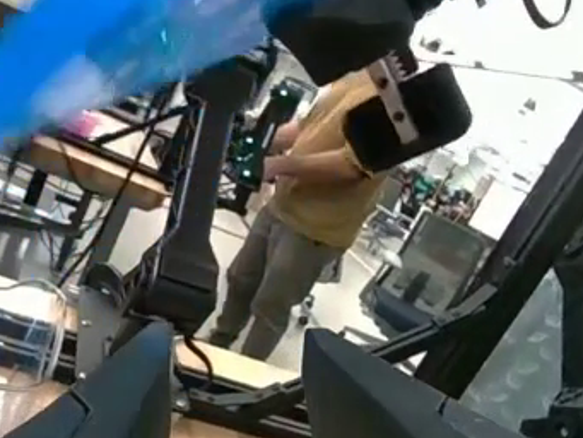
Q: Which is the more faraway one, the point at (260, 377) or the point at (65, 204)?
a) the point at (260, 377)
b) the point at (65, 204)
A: b)
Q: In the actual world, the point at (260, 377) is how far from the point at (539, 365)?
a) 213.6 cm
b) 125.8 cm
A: a)
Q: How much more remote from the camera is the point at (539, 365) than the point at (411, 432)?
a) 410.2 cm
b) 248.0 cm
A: b)
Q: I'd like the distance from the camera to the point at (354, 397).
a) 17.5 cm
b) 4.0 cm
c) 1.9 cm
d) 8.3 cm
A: d)
